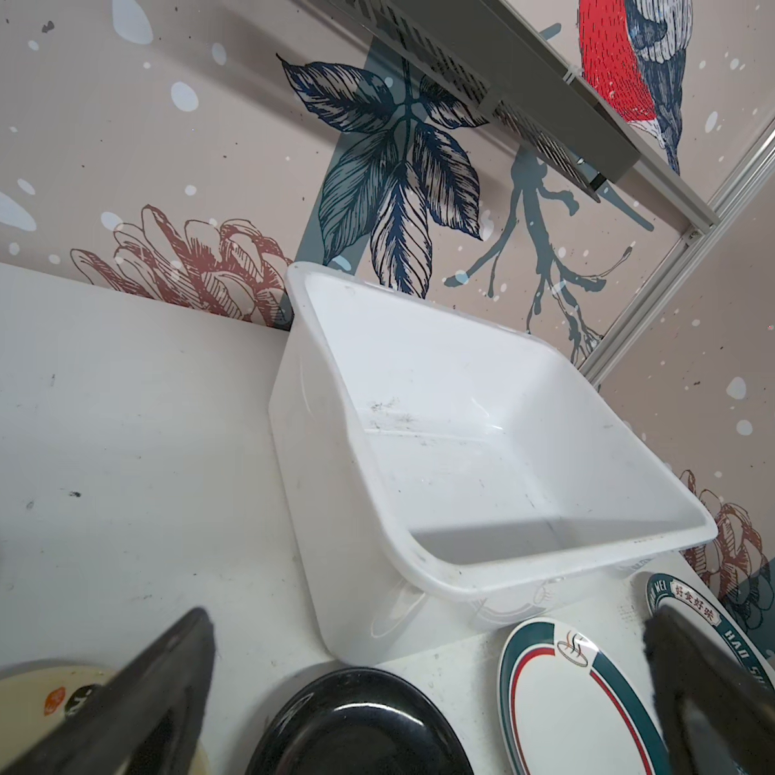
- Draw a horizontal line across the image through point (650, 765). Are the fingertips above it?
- Yes.
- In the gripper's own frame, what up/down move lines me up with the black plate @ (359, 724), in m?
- It's 0.220 m down in the gripper's frame.
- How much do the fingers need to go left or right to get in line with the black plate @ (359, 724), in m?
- Something like 0.041 m to the left.
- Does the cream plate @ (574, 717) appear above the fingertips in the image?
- No.
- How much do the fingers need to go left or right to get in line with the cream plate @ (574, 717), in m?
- Something like 0.127 m to the right.
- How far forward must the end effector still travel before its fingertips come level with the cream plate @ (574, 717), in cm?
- Approx. 14.6 cm.
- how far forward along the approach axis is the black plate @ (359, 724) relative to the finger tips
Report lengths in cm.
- 9.4 cm in the pointing direction.
